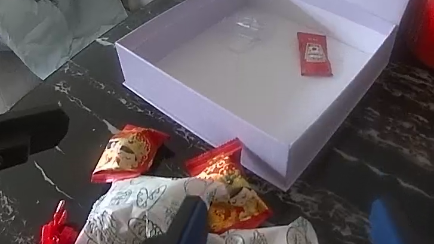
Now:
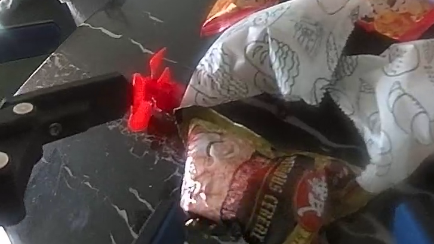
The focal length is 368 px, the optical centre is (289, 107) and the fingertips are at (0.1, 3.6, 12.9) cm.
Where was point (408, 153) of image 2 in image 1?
out of view
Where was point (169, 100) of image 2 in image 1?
[68, 242]
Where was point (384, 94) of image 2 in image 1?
out of view
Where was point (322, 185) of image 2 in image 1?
out of view
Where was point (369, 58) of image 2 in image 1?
[214, 237]
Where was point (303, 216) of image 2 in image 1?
out of view
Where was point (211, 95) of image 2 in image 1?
[100, 243]
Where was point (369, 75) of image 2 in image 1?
out of view
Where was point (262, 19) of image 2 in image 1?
[143, 200]
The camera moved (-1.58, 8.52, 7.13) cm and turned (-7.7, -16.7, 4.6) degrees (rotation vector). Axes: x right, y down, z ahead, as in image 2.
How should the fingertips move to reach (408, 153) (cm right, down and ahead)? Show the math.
Same point in image 1: out of view, so can't triangulate
Estimated depth ≈ 14.2 cm
Right of the camera ≈ 4.8 cm
Down from the camera ≈ 1.8 cm
From the fingertips = (right, down, depth) - fingertips = (4.8, 1.8, 14.2) - (0.1, 3.6, 12.9) = (4.7, -1.8, 1.3) cm
Between the fingers? no
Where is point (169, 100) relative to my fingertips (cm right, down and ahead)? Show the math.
Same point in image 1: (68, 242)
Lens distortion: too large to triangulate
Estimated depth ≈ 21.2 cm
Right of the camera ≈ -7.2 cm
Down from the camera ≈ -0.4 cm
From the fingertips = (right, down, depth) - fingertips = (-7.2, -0.4, 21.2) - (0.1, 3.6, 12.9) = (-7.3, -4.0, 8.3) cm
Between the fingers? no
